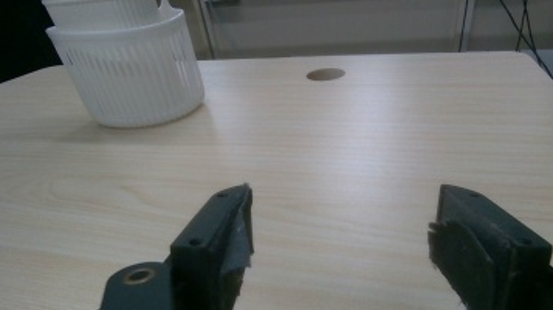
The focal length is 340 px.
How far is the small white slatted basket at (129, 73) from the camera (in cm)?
32.3
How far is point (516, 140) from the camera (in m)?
0.264
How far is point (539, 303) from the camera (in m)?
0.068
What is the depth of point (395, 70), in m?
0.415
